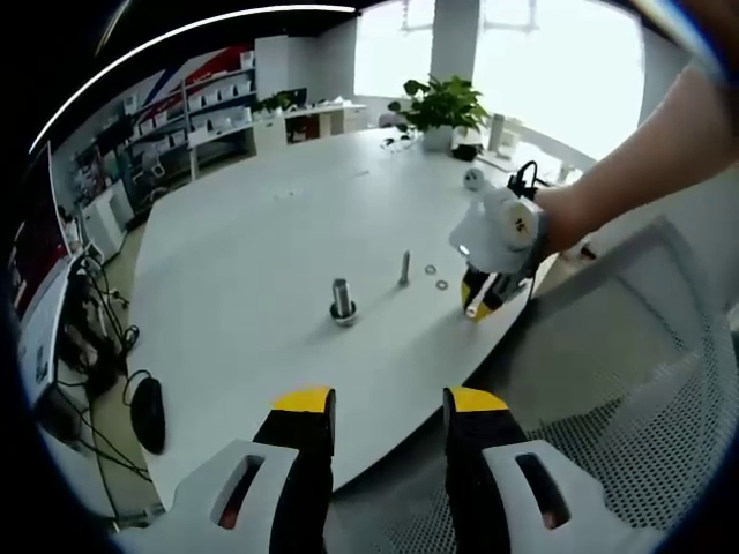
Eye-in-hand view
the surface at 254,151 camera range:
2432 mm
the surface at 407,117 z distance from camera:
829 mm
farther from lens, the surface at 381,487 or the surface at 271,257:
The surface at 271,257
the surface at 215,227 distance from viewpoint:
491 mm
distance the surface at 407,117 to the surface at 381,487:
1095 mm
